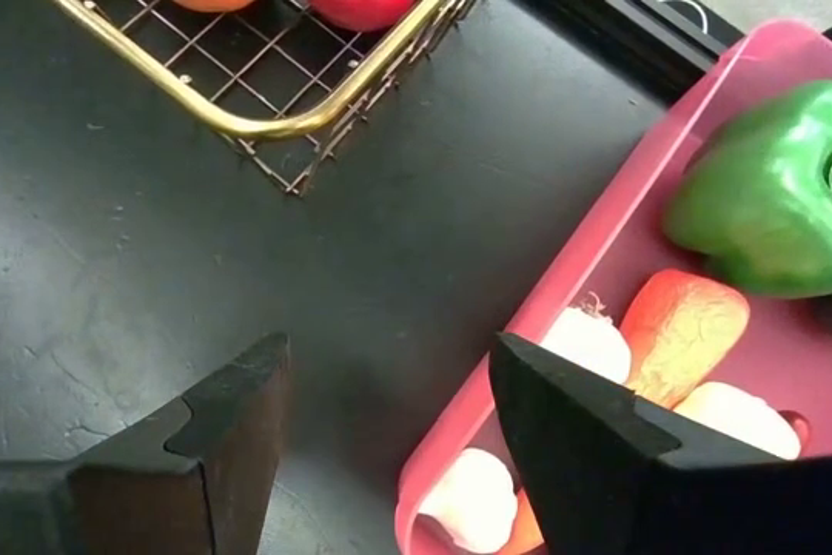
Q1. What's the sideways correction so the jaws line up with the carrot at [684, 322] (cm)? Just the number. Positive means right.
A1. 12.1

Q2. Horizontally speaking, is the green pepper at [760, 205] right of the tool tip? True or false?
A2. True.

Q3. What distance separates the carrot at [684, 322] from the camera (cm)? Just the number.
A3. 19.9

